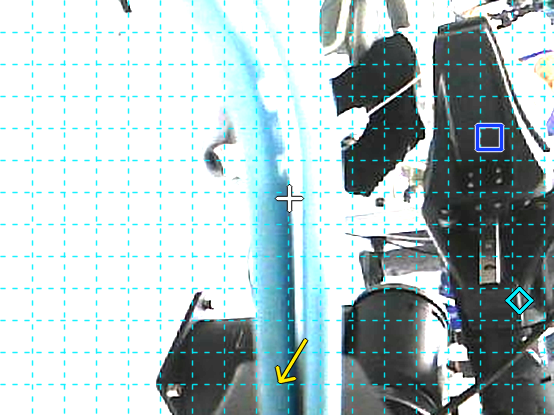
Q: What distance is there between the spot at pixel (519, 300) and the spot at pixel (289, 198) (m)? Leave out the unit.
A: 0.290
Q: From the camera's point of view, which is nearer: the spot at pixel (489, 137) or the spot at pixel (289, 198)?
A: spot at pixel (289, 198)
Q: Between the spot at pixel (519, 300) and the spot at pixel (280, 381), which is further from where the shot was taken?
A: spot at pixel (519, 300)
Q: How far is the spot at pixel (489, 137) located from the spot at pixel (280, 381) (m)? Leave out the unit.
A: 0.275
